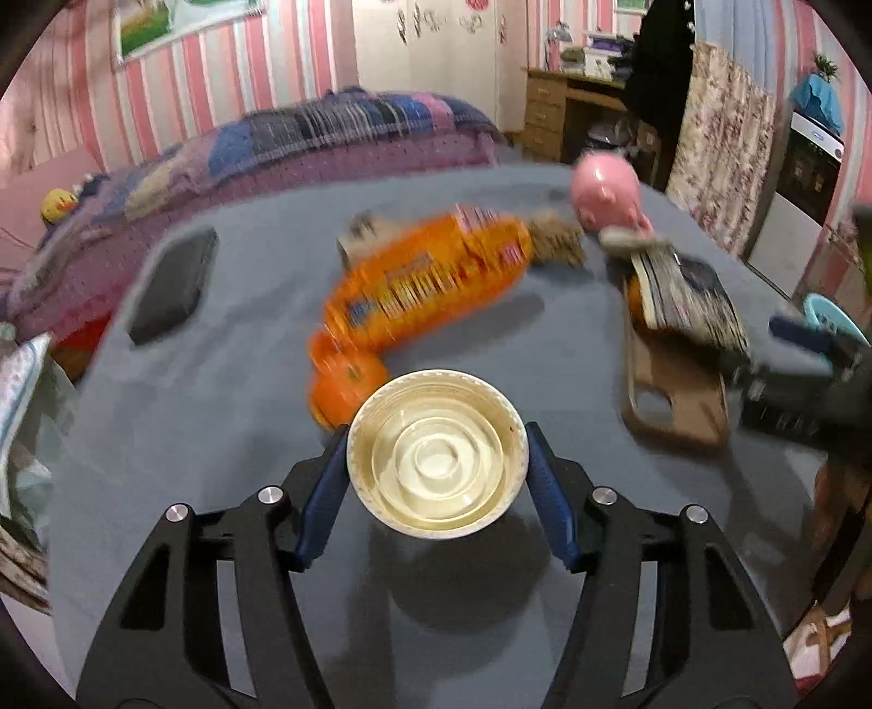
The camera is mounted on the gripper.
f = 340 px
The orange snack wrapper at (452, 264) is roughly 5.8cm across.
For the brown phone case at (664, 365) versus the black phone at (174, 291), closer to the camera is the brown phone case.
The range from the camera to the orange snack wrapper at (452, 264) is 20.3cm.
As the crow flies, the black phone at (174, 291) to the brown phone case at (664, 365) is 38.9cm.
